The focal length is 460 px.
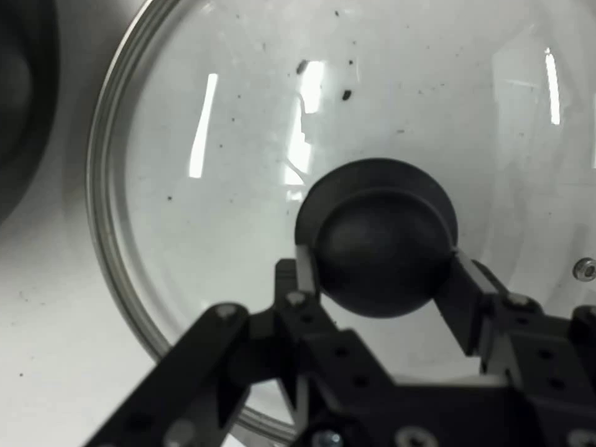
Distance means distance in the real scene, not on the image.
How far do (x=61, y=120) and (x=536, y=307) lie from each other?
216 mm

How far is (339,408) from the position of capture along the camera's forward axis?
8.4cm

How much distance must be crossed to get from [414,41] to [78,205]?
0.592ft

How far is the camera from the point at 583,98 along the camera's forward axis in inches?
7.75

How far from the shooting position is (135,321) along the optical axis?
226mm

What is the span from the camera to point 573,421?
77mm

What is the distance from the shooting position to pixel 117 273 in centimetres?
22.6

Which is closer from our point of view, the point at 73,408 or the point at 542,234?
the point at 542,234

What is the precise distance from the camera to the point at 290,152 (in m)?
0.215

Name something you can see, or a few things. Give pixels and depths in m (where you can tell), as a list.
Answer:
- dark knob (386, 247): 0.150 m
- glass lid (384, 117)

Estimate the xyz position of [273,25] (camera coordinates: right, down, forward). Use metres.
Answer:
(-0.011, -0.086, 0.199)

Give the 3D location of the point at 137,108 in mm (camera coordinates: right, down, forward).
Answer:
(-76, -54, 215)

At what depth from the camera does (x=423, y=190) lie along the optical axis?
16.4 centimetres

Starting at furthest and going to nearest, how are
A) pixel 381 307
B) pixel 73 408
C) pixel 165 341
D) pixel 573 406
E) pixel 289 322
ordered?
pixel 73 408 > pixel 165 341 > pixel 381 307 > pixel 289 322 > pixel 573 406

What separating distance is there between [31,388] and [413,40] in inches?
11.20

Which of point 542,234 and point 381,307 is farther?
point 542,234

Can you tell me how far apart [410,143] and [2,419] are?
291 mm

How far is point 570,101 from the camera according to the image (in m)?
0.197
